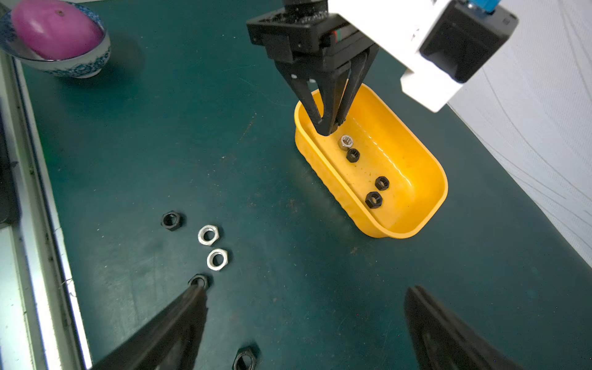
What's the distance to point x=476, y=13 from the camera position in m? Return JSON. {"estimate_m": 0.106}
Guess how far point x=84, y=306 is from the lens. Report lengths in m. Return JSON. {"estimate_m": 0.223}
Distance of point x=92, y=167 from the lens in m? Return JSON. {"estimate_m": 0.280}
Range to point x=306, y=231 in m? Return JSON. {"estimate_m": 0.313}
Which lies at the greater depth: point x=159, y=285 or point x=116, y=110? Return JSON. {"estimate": "point x=116, y=110"}
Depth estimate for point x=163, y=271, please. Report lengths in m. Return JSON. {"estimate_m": 0.251}
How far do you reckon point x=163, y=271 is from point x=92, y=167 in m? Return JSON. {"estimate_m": 0.169}
